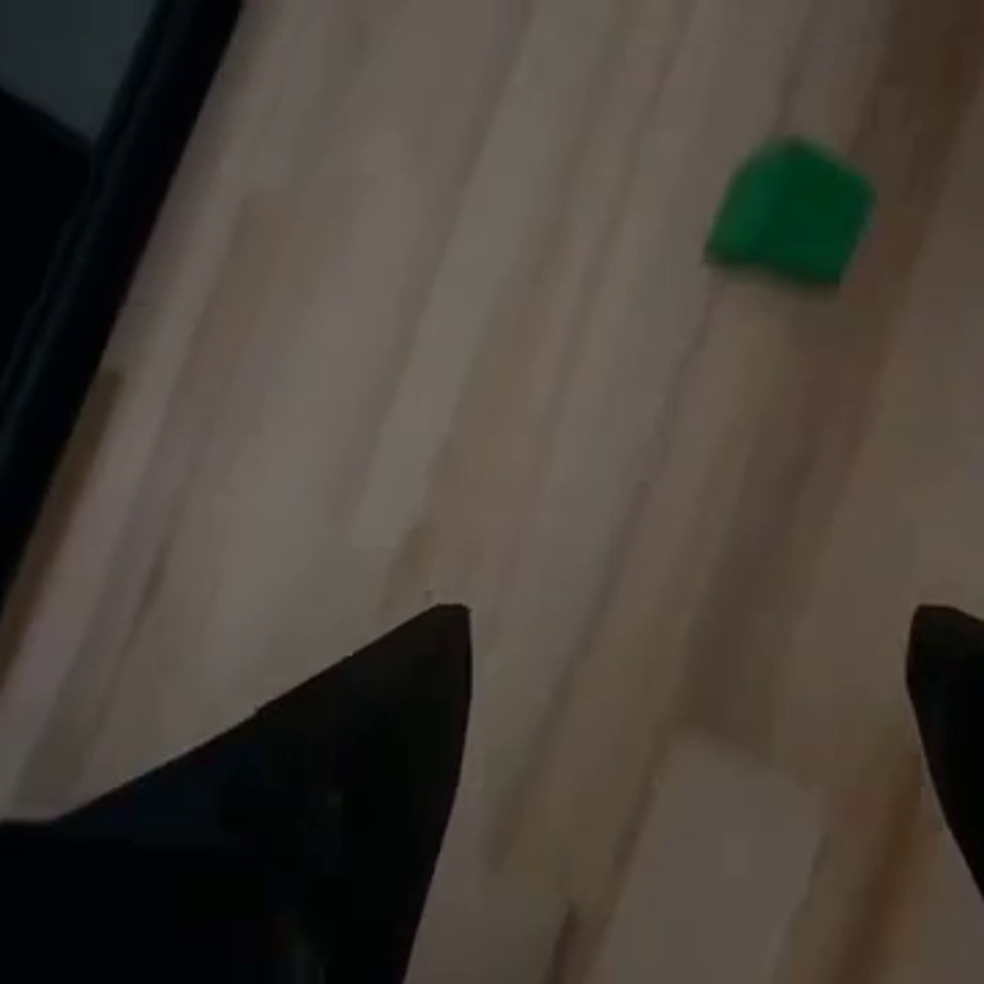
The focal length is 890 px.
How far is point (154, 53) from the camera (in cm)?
32.9
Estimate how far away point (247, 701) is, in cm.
27.2
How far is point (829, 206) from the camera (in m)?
0.24
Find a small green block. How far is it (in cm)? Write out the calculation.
Pixel: (794, 214)
Edges: (727, 189), (857, 239)
Size in pixels = sqrt((857 - 727)^2 + (239 - 189)^2) = 139 px
Physical size ≈ 4.0 cm
Depth = focal length * physical size / size in pixels = 890 * 4.0 / 139 = 25.6 cm
